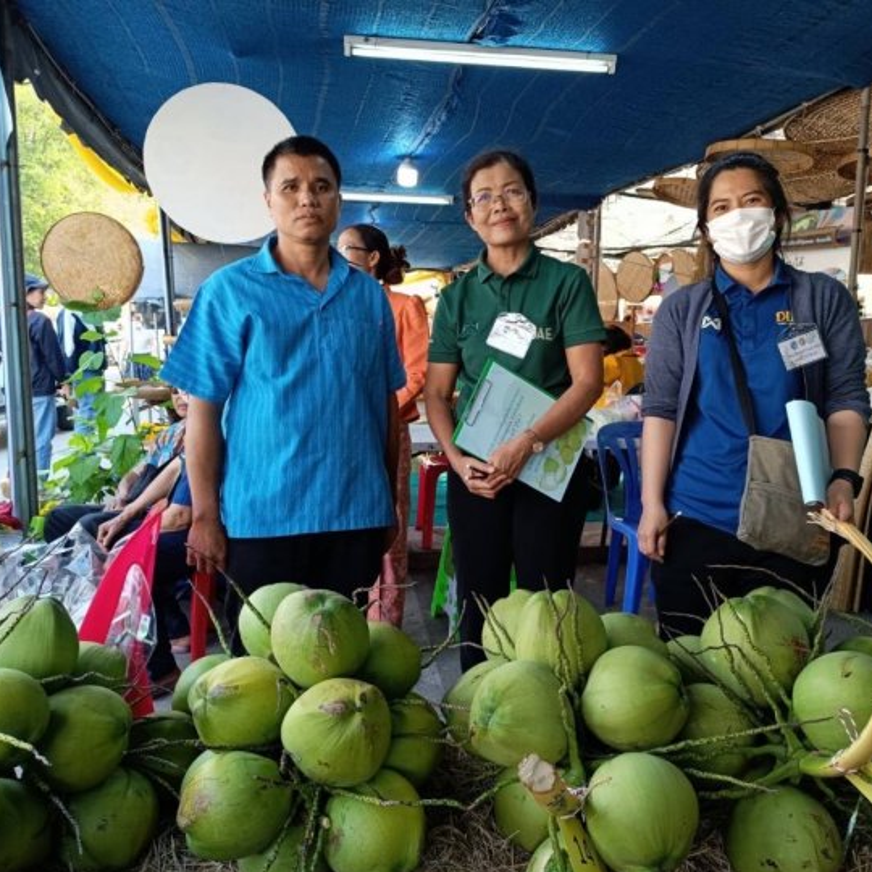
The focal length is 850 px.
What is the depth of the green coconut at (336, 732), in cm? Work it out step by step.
Opposite edges: (280, 732), (392, 732)
True size: about 11.7 cm
Size in pixels = 392 - 280 = 112 px
Distance from the camera = focal length * true size / size in pixels = 850 * 11.7 / 112 = 88.8 cm
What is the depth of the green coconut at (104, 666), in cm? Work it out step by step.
Opposite edges: (76, 666), (127, 666)
True size: about 6.8 cm
Size in pixels = 127 - 76 = 51 px
Distance from the camera = focal length * true size / size in pixels = 850 * 6.8 / 51 = 113.3 cm
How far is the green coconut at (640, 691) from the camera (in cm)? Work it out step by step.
Opposite edges: (580, 699), (687, 699)
True size: about 11.6 cm
Size in pixels = 687 - 580 = 107 px
Distance from the camera = focal length * true size / size in pixels = 850 * 11.6 / 107 = 92.1 cm
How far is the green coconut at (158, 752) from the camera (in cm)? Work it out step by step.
Opposite edges: (186, 715), (150, 778)
True size: about 9.1 cm
Size in pixels = sqrt((186 - 150)^2 + (778 - 715)^2) = 73 px
Distance from the camera = focal length * true size / size in pixels = 850 * 9.1 / 73 = 106.0 cm
